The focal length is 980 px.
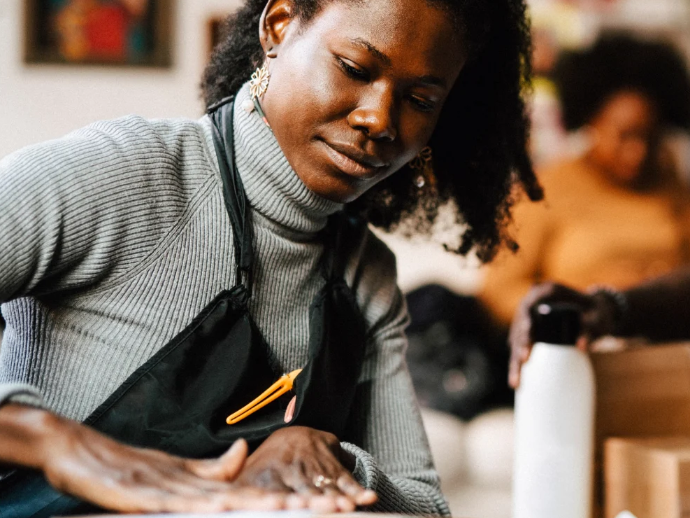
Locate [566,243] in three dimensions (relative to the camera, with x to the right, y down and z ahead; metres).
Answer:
(0.63, -0.04, 2.77)

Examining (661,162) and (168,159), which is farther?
(661,162)

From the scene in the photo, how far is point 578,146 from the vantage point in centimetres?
321

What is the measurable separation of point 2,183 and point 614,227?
2.28 m

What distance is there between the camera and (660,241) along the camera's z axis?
2883 millimetres

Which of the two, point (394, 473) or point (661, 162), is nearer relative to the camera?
point (394, 473)

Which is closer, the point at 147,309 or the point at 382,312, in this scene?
the point at 147,309

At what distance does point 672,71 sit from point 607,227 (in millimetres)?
624

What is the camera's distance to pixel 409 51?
893 mm

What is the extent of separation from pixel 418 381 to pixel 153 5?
4.46 feet

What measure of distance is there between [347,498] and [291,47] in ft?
1.42

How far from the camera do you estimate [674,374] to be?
1.21m

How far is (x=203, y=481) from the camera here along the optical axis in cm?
72

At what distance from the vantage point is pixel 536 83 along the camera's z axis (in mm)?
3171

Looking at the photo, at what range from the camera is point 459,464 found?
2.47 meters

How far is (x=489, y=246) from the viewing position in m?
1.20

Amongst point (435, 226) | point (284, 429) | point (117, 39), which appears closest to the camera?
point (284, 429)

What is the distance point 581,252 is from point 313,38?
1962mm

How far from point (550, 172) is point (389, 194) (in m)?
1.92

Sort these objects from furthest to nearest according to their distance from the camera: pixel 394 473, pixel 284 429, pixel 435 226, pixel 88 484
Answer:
pixel 435 226 > pixel 394 473 > pixel 284 429 > pixel 88 484

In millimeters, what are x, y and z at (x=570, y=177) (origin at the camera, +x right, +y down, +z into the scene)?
(677, -245, 2921)

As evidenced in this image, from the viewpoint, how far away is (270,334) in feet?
3.15

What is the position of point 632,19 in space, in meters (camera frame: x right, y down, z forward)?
(1.01, -0.84, 3.38)
